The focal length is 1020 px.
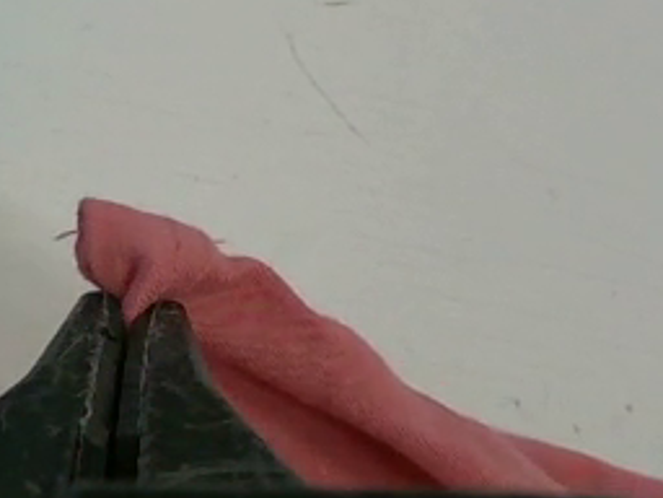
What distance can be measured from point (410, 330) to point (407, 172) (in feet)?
0.160

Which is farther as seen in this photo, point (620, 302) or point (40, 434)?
point (620, 302)

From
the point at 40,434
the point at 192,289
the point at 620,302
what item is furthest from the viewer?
the point at 620,302

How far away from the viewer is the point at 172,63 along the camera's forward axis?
28.2 cm

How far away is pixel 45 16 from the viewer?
27.0cm

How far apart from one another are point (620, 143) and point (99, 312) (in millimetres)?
250

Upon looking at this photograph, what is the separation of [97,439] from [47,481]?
0.012 meters

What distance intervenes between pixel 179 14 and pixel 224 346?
14.0 centimetres

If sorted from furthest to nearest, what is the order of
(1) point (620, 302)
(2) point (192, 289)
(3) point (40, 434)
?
(1) point (620, 302), (2) point (192, 289), (3) point (40, 434)

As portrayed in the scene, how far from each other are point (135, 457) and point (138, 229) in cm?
7.2

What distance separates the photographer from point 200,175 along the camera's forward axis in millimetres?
273

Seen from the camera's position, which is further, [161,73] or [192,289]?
[161,73]

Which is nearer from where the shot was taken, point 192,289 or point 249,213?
point 192,289

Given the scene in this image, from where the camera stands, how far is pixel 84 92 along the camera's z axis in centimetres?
26.7

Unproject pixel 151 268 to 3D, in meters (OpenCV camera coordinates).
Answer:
(-0.027, 0.003, 0.148)

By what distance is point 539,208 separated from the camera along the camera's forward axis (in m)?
0.321

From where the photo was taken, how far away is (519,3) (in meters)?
0.351

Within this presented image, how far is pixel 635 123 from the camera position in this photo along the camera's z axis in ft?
1.158

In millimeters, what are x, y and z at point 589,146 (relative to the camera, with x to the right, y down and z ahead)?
(81, -33, 339)

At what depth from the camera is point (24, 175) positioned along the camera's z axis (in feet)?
0.821

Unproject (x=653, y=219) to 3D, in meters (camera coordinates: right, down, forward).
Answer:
(0.100, -0.010, 0.339)

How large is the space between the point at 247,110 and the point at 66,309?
0.081 metres

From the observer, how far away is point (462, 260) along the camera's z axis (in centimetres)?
30.0
